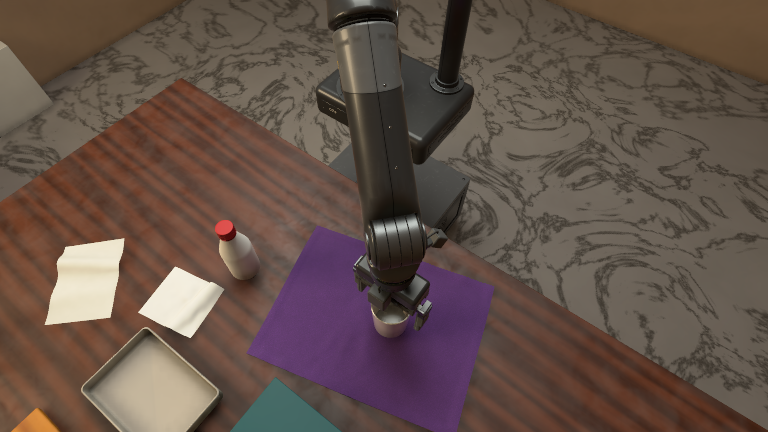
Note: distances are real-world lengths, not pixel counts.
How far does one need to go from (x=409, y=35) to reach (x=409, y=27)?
0.075m

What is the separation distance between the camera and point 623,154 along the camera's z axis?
211.1cm

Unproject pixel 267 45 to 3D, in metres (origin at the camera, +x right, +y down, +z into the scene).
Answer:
(-0.651, -0.953, 2.507)

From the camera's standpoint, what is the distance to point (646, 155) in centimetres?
211.0

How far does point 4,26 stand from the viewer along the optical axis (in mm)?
2047

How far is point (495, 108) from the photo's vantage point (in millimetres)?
2264

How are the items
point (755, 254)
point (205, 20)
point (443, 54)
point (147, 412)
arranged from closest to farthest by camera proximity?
point (147, 412) < point (443, 54) < point (755, 254) < point (205, 20)

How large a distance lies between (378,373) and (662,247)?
155.4 centimetres

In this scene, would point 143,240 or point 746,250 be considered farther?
point 746,250

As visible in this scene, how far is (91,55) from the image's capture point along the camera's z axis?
2430 millimetres

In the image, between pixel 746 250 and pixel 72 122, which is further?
pixel 72 122

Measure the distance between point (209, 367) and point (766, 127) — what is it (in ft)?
8.906

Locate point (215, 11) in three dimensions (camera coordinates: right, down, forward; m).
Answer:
(-1.004, -1.218, 2.671)

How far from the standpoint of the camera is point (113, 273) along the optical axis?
0.914 metres

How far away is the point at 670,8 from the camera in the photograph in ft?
7.914

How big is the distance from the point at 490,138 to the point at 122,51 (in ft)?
6.695

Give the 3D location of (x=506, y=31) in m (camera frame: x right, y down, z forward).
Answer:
(0.712, -1.073, 2.608)

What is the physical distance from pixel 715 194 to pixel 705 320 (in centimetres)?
64.1

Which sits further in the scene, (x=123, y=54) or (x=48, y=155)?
(x=123, y=54)

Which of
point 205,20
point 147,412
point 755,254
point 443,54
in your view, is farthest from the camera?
point 205,20

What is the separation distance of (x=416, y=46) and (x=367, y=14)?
84.17 inches

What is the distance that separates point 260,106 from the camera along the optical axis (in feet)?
7.373

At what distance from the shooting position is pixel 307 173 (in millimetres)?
1063
